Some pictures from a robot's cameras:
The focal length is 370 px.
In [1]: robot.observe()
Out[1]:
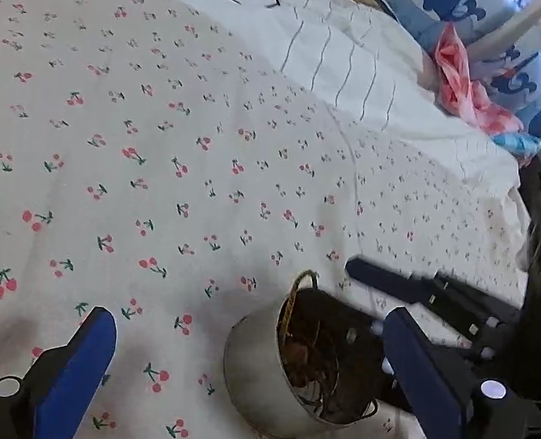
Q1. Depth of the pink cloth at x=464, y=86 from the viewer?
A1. Somewhere near 80.9 centimeters.

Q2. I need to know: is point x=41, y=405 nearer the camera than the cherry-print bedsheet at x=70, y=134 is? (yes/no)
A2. yes

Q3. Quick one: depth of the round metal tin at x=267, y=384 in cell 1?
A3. Its depth is about 19.0 centimeters.

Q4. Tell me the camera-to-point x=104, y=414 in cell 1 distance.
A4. I'd say 15.0 centimeters.

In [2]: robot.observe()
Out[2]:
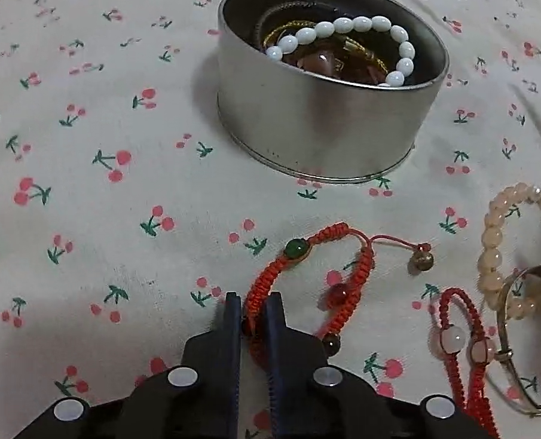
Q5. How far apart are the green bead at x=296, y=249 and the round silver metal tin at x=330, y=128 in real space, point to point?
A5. Around 4.3 centimeters.

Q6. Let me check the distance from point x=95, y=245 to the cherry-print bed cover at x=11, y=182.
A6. roughly 5.2 centimeters

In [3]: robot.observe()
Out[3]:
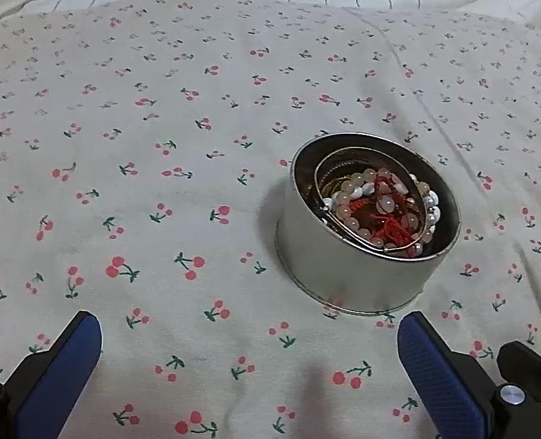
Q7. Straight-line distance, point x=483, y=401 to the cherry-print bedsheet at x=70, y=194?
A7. About 22.3 centimeters, straight-line.

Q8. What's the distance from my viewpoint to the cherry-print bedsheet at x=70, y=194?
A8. Approximately 20.0 centimeters.

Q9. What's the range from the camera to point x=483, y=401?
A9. Estimated at 6.5 centimeters.

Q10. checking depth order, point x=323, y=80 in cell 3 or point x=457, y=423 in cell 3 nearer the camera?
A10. point x=457, y=423 in cell 3

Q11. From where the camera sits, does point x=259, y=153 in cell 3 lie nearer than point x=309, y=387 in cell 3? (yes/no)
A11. no

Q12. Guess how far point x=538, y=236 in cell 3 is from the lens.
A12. It's 20.8 centimeters away.

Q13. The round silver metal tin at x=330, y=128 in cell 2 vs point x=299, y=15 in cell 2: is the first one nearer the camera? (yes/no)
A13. yes

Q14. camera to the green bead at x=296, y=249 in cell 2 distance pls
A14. The green bead at x=296, y=249 in cell 2 sits about 12.2 centimeters away.

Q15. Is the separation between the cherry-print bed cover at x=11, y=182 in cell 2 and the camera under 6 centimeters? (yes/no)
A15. no

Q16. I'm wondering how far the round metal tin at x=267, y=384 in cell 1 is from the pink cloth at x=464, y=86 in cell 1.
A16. I'd say 90.7 centimeters.

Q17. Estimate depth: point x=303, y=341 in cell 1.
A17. 22.5 centimeters from the camera.

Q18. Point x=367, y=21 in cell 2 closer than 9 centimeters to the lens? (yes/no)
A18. no

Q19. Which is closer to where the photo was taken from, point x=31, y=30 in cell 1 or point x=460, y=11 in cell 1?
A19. It's point x=31, y=30 in cell 1.

